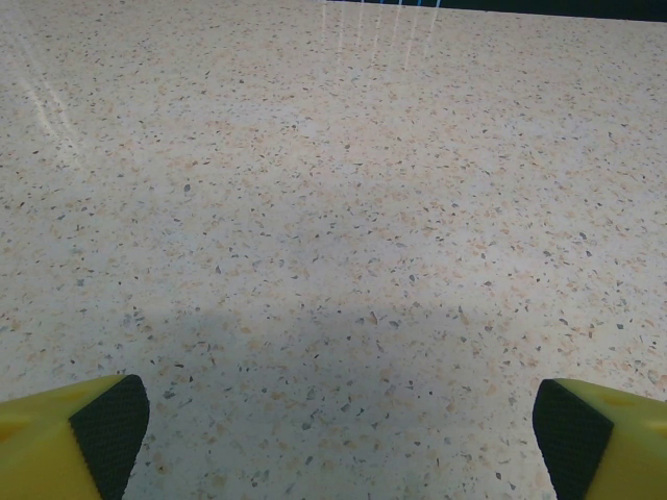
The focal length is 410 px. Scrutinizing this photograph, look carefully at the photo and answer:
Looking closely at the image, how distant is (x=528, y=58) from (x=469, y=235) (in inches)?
8.19

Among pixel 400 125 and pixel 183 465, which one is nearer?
pixel 183 465

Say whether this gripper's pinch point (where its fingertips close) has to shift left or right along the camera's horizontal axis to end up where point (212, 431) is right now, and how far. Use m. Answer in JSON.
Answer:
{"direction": "left", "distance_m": 0.045}

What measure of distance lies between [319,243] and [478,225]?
85 millimetres

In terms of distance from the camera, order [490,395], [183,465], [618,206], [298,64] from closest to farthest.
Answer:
1. [183,465]
2. [490,395]
3. [618,206]
4. [298,64]

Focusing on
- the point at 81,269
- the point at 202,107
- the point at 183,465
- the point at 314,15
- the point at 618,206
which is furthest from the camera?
the point at 314,15

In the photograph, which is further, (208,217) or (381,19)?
(381,19)

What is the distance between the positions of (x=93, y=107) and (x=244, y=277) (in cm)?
16.7

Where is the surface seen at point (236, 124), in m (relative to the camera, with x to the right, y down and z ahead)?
(-0.061, -0.078, 0.253)

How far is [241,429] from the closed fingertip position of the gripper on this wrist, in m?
0.072

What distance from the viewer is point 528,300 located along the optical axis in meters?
0.187

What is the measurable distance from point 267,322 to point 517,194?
0.157 metres

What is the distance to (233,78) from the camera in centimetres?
28.4

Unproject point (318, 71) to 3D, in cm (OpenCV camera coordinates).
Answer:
(-1.1, -13.0, 29.5)

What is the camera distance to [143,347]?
0.539 feet

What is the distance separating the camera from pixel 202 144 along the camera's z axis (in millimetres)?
240

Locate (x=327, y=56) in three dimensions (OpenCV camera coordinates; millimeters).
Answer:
(-4, -147, 309)

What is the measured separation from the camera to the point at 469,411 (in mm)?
156

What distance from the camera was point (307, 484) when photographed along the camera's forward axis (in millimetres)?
138

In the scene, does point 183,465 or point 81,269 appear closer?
point 183,465

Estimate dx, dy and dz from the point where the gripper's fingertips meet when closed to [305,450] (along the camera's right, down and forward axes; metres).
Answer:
(-0.011, 0.038, 0.051)

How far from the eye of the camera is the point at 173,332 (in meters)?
0.169

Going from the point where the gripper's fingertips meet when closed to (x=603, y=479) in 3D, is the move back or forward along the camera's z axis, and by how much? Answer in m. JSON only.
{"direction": "back", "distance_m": 0.023}

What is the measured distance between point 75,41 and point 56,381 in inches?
10.74

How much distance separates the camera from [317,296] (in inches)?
7.21

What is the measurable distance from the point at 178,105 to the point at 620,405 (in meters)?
0.272

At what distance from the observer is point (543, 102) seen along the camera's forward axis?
0.945 ft
